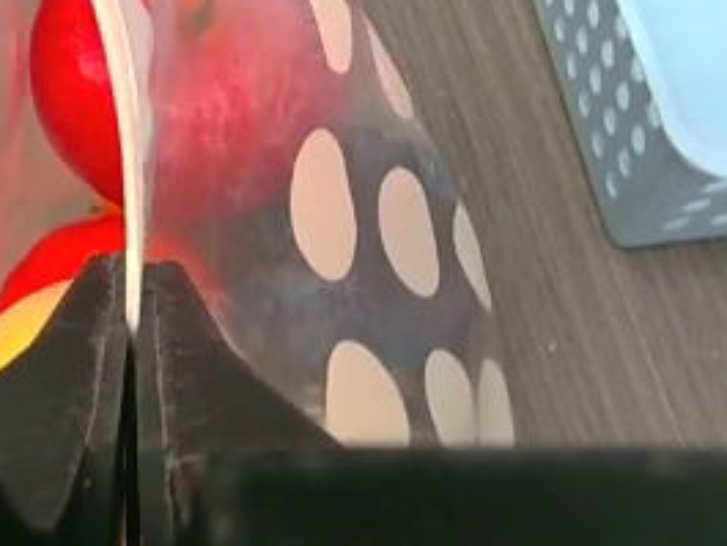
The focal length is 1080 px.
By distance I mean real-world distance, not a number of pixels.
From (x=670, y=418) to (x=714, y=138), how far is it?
0.10 meters

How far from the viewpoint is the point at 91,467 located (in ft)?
0.26

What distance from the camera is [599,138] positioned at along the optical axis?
36.4 cm

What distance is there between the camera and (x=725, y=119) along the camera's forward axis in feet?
1.30

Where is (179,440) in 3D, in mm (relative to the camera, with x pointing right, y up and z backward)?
(-14, -13, -84)

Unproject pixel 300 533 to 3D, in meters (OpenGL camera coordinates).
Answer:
(-0.002, -0.008, -0.034)

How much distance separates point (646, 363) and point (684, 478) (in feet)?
1.10

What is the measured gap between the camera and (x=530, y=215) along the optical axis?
14.92 inches

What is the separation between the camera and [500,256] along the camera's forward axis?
14.66 inches

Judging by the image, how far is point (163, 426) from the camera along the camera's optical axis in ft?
0.29

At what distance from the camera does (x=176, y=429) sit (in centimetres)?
8.7

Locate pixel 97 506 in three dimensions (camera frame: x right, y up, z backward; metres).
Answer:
(-0.019, -0.016, -0.075)

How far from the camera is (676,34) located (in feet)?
1.33

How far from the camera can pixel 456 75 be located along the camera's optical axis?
1.298 feet
